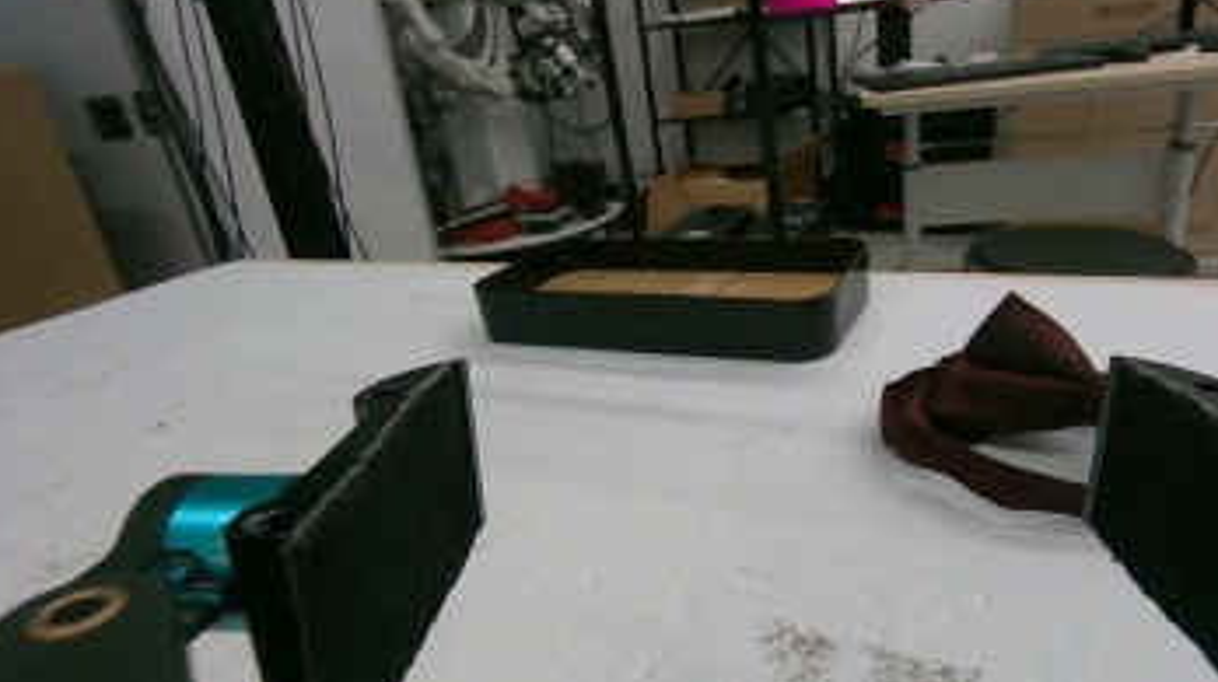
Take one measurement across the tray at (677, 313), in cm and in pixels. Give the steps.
Physical span: about 19.9 cm
Edges: (477, 300), (866, 300)
Span in pixels = 866 - 477 = 389 px
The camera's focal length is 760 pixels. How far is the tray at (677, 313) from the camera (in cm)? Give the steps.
Depth = focal length * physical span / span in pixels = 760 * 19.9 / 389 = 38.9 cm
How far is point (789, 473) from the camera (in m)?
0.259
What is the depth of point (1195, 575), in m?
0.082
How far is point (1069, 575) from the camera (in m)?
0.200
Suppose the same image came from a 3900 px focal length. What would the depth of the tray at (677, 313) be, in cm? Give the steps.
Depth = focal length * physical span / span in pixels = 3900 * 19.9 / 389 = 199.5 cm
